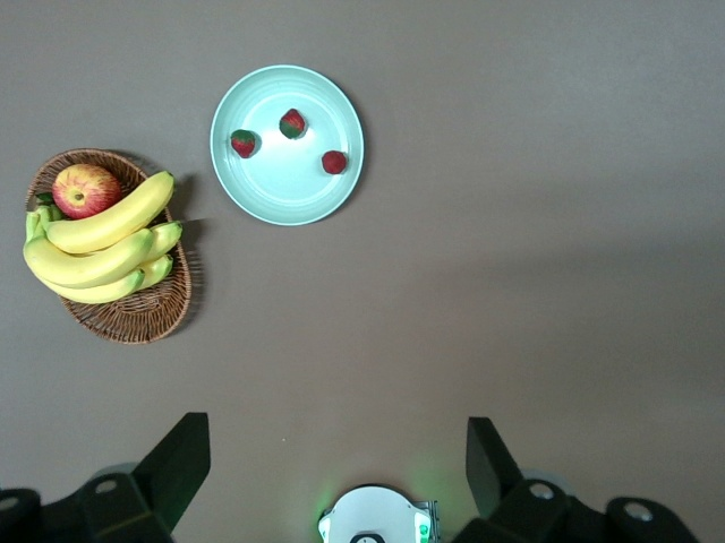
What's the distance to point (486, 57) from the camera position?
[1] 54 centimetres
[2] 114 centimetres
[3] 503 centimetres
[4] 239 centimetres
Answer: 1
Point (393, 395) vs point (474, 449): is the first one farther from the camera?
[1] No
[2] Yes
Answer: 2
Range to point (699, 134)?
[1] 83 centimetres
[2] 55 centimetres
Answer: 2
Say the depth of point (685, 109).
[1] 15 centimetres
[2] 28 centimetres
[3] 55 centimetres
[4] 8 centimetres
Answer: 3
